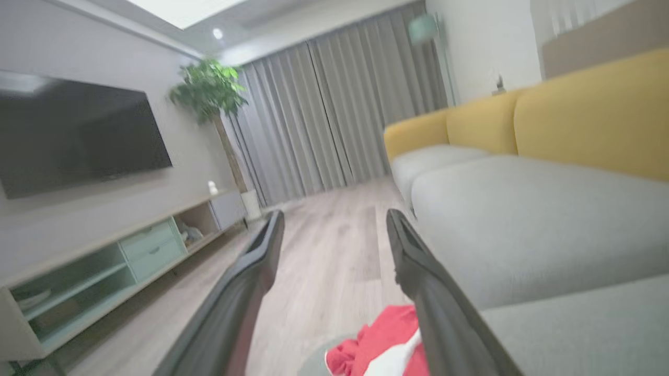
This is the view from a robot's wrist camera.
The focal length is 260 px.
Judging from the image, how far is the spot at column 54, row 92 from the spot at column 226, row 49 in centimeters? 236
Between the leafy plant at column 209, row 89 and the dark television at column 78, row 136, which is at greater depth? leafy plant
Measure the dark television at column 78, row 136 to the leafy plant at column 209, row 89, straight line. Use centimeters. 143
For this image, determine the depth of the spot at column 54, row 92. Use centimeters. 156
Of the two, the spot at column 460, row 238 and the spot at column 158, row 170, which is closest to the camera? spot at column 460, row 238
